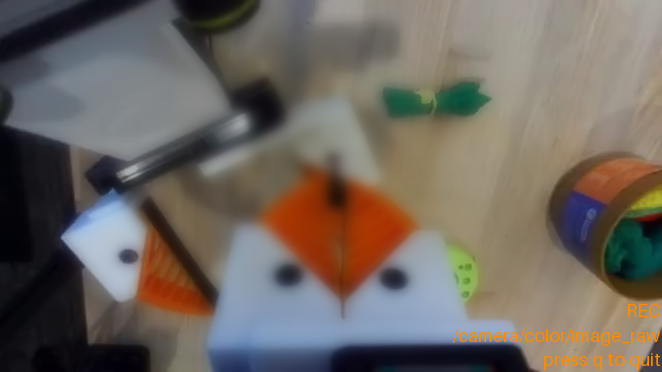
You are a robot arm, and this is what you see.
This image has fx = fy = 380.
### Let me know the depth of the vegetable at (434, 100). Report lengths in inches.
Around 14 inches.

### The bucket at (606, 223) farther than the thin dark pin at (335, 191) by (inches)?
Around 7 inches.

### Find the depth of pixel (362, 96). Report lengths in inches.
Around 15 inches.

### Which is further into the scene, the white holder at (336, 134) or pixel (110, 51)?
The white holder at (336, 134).

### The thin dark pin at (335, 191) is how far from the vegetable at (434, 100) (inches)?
Around 9 inches.

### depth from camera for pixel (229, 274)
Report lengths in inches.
Around 5 inches.

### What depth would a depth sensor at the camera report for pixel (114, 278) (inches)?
Around 9 inches.

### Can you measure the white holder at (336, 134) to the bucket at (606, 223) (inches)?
Around 12 inches.

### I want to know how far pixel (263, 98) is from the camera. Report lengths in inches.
Around 7 inches.

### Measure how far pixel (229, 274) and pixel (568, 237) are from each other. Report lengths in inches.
Around 16 inches.

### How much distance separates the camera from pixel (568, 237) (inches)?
Around 16 inches.

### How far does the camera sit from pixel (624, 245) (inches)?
Around 15 inches.

